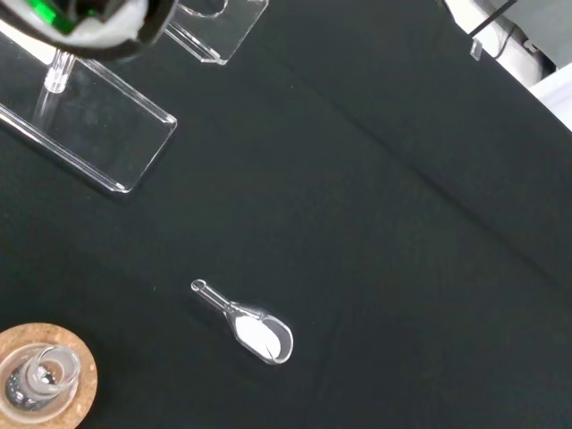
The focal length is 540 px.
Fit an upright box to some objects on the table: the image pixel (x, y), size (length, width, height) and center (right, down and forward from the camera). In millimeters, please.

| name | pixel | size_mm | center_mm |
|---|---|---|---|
| clear glass scoop | [261, 332] | [105, 31, 16] | [-37, 92, 477] |

